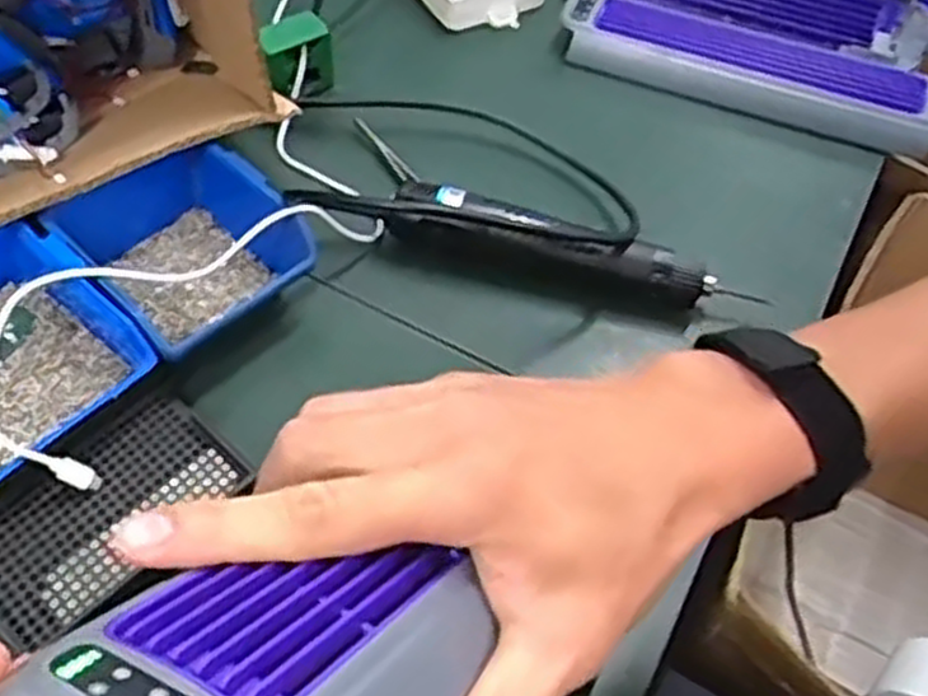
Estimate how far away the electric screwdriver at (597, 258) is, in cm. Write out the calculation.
Edge pixels: (428, 216), (764, 303)
Real size across the view: about 21.7 cm
Apparent size = sqrt((764 - 428)^2 + (303 - 216)^2) = 347 px
Focal length: about 980 px
Depth = focal length * real size / apparent size = 980 * 21.7 / 347 = 61.3 cm
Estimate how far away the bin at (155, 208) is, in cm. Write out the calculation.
Edge pixels: (107, 293), (267, 179)
Real size across the view: about 11.5 cm
Apparent size = sqrt((267 - 107)^2 + (293 - 179)^2) = 196 px
Depth = focal length * real size / apparent size = 980 * 11.5 / 196 = 57.5 cm
